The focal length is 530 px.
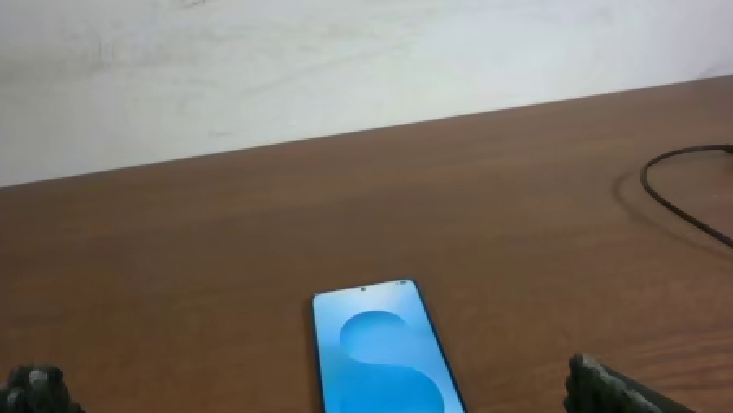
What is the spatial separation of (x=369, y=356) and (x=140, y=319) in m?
0.176

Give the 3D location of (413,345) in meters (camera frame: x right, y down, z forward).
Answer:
(0.028, 0.085, 0.325)

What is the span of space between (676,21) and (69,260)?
70.8 centimetres

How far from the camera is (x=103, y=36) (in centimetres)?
53.6

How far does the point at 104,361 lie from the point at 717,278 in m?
0.418

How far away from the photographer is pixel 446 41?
1.992 feet

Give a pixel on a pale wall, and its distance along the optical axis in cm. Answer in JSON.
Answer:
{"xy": [291, 10], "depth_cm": 56.0}

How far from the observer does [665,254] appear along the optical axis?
0.401 metres

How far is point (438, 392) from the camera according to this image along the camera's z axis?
296 millimetres

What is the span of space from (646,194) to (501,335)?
0.729 ft

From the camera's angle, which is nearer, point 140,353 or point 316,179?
point 140,353

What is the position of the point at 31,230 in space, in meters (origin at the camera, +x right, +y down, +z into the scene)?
(-0.334, 0.024, 0.497)

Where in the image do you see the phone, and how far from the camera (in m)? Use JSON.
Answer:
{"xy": [395, 389], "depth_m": 0.300}

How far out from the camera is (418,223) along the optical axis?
45.8 cm

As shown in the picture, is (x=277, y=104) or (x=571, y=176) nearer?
(x=571, y=176)

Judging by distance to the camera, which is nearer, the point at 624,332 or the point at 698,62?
the point at 624,332

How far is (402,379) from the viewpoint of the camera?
30.5 cm

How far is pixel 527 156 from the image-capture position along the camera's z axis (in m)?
0.549

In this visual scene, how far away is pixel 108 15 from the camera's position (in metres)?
0.527
